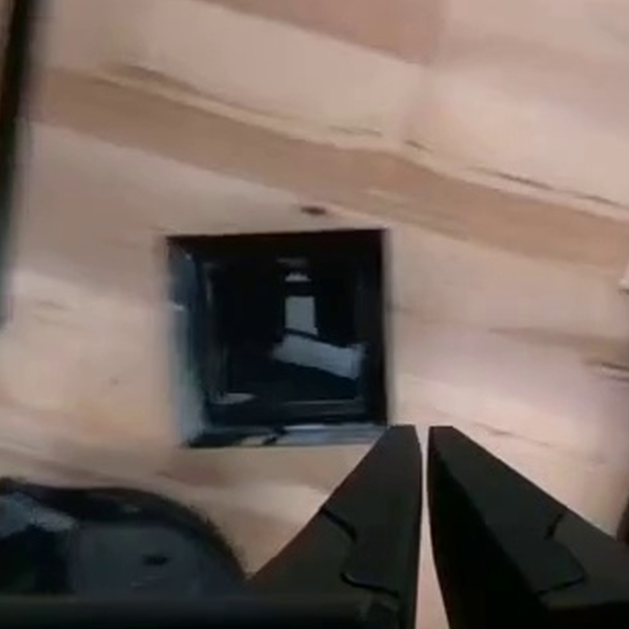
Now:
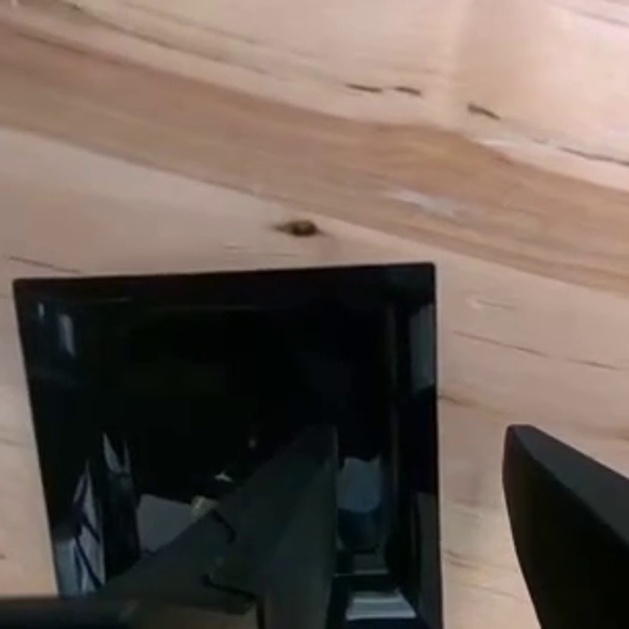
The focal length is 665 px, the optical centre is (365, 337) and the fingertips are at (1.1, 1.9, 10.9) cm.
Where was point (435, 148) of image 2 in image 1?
[388, 165]
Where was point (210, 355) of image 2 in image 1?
[262, 282]
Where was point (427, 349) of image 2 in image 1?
[385, 279]
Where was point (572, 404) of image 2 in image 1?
[466, 312]
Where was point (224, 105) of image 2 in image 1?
[270, 140]
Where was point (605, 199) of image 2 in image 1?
[485, 194]
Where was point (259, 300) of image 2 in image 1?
[291, 250]
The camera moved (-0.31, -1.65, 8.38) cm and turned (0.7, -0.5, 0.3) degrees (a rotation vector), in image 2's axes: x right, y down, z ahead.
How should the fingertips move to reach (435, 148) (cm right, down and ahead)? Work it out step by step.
Match in image 1: (388, 165)
Lens distortion: small
With the camera's turn undone = (388, 165) rotated by (-0.7, 0.5, -0.3) degrees = (393, 173)
Shift in x = 393 - 435 = -42 px
Pixels from centre = 393 - 365 = 28 px
Depth = (focal length · move right - pixels from centre · move ahead) / shift = (665 · (-0.31) - 28 · 8.38) / (-42) = (-206.15 - 234.64) / (-42) = -440.79 / (-42) = 10.5 cm
Right of the camera = (x - centre x) · depth / focal length = (435 - 365) · 10.5 / 665 = 1.1 cm
Down from the camera = (y - centre y) · depth / focal length = (148 - 337) · 10.5 / 665 = -3.0 cm
Offset = (right, down, depth) - fingertips = (1.1, -3.0, 10.5) - (1.1, 1.9, 10.9) = (0.0, -4.9, -0.4) cm
Between the fingers? no
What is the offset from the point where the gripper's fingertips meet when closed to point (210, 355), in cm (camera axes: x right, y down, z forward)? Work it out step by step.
Match in image 1: (262, 282)
Lens distortion: small
With the camera's turn undone = (262, 282) rotated by (-0.7, 0.5, -0.3) degrees = (268, 291)
Shift in y = 291 - 355 = -64 px
Pixels from centre = 291 - 337 = -46 px
Depth = (focal length · move down - pixels from centre · move ahead) / shift = (665 · (-1.65) - (-46) · 8.38) / (-64) = (-1097.25 - (-385.48)) / (-64) = -711.77 / (-64) = 11.1 cm
Right of the camera = (x - centre x) · depth / focal length = (210 - 365) · 11.1 / 665 = -2.6 cm
Down from the camera = (y - centre y) · depth / focal length = (355 - 337) · 11.1 / 665 = 0.3 cm
Offset = (right, down, depth) - fingertips = (-2.6, 0.3, 11.1) - (1.1, 1.9, 10.9) = (-3.7, -1.6, 0.2) cm
Between the fingers? maybe
